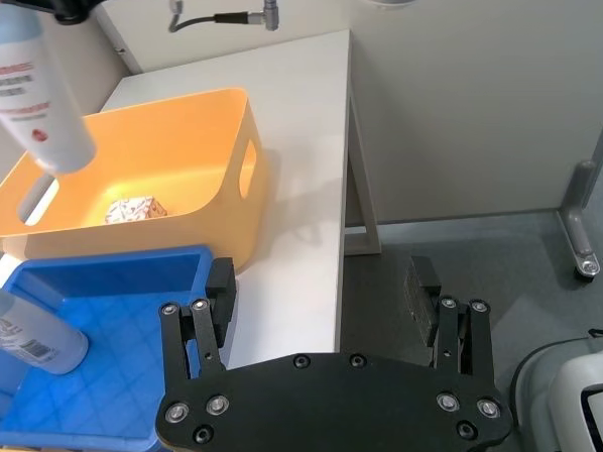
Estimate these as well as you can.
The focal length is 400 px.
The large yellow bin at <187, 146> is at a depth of 49.1 cm.
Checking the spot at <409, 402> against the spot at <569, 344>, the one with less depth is the spot at <409, 402>.
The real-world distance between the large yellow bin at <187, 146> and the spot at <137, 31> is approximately 47.8 cm.
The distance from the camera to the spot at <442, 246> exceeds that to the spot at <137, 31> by 46.6 cm.
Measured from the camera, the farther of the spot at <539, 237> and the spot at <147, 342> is the spot at <539, 237>.
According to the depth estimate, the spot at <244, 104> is 41.1 cm from the camera.
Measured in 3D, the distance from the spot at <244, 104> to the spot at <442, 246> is 102.4 cm.
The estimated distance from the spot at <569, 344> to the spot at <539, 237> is 43.0 cm.
